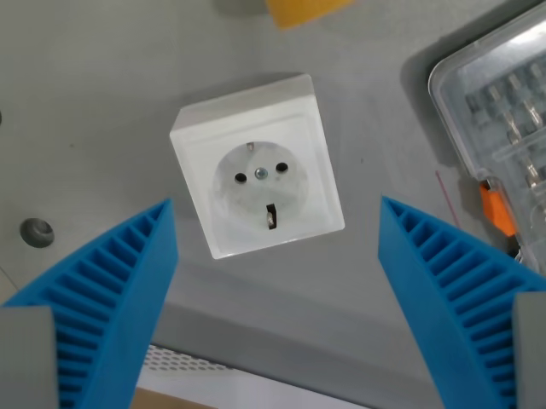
Camera-to-surface at (375, 89) range? Answer in m. Roughly is fine. Digits only. -> 0.24
Is it the surface at (341, 284) or the surface at (59, 12) that's closer to the camera? -> surface at (59, 12)
How far does the camera sit from the surface at (187, 213)? Answer in m. Roughly is fine. Digits only. -> 0.27
Quick one: depth of the surface at (393, 21)? Answer in m. Roughly is fine. Digits only. -> 0.23
Along the viewing direction, how far away is the surface at (330, 357)? Answer in m. Roughly is fine. Digits only. -> 0.31
depth of the surface at (165, 128)
Answer in m. Roughly is fine. Digits only. -> 0.25
